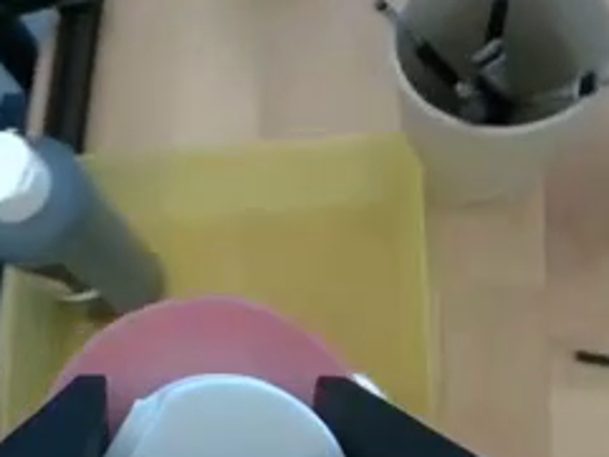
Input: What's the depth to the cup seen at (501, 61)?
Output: Somewhere near 36.0 centimetres.
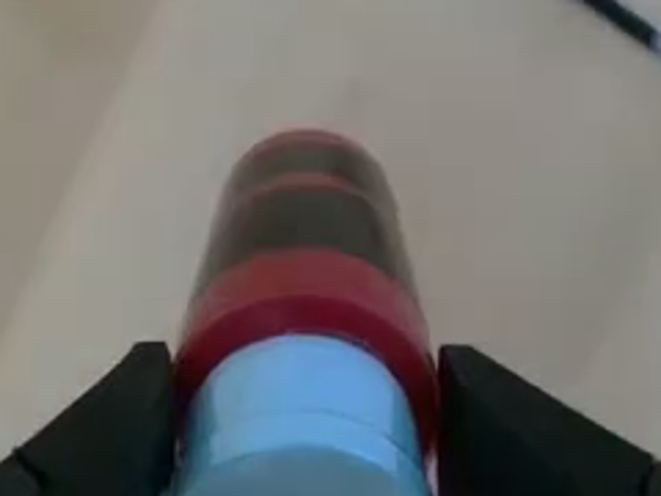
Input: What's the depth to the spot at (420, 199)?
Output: Somewhere near 31.9 centimetres.
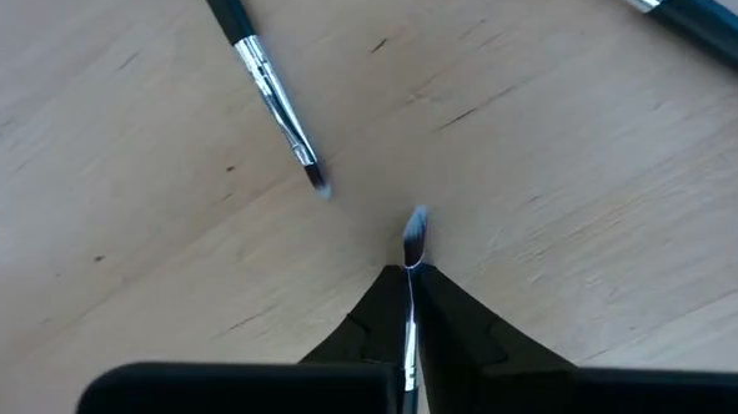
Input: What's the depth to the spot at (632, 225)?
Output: Somewhere near 8.0 centimetres.
